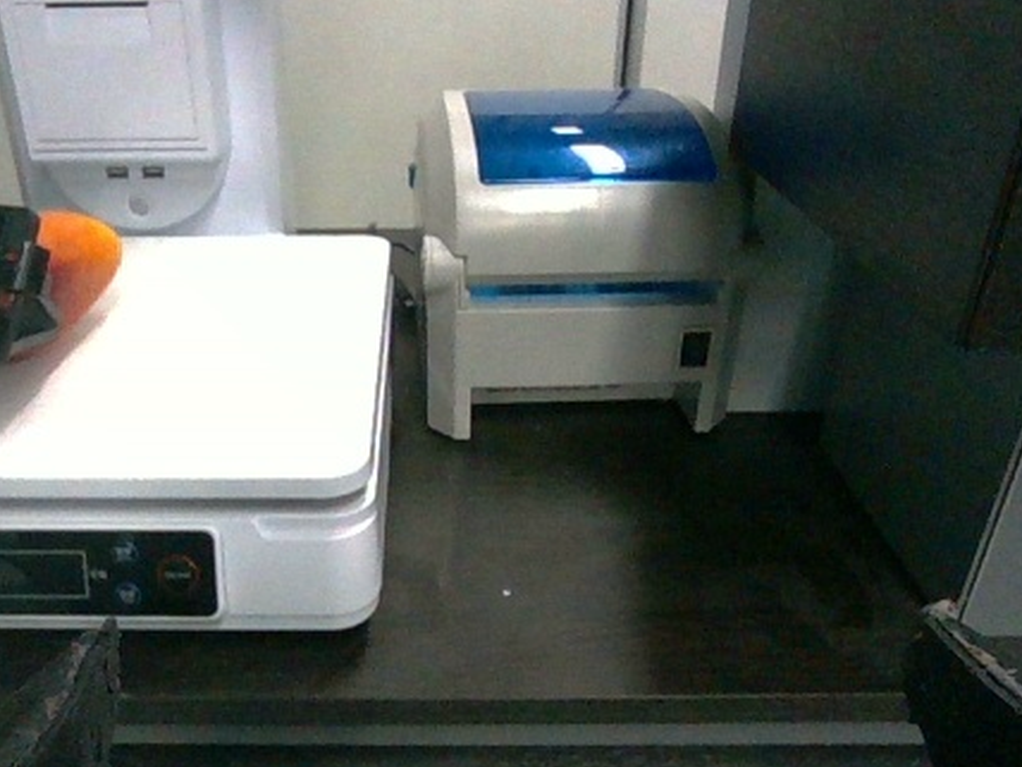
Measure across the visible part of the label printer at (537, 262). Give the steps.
True size ≈ 16.4 cm
Edge pixels: (421, 266), (731, 256)
Size in pixels = √((731 − 421)² + (266 − 256)²) = 310 px
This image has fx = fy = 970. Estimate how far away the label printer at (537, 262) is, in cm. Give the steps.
Distance from the camera = focal length × true size / size in pixels = 970 × 16.4 / 310 = 51.3 cm
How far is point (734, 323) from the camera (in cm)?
53.0
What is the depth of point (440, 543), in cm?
48.0
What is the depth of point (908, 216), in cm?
31.5
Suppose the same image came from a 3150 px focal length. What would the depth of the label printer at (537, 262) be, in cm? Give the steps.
Distance from the camera = focal length × true size / size in pixels = 3150 × 16.4 / 310 = 166.6 cm
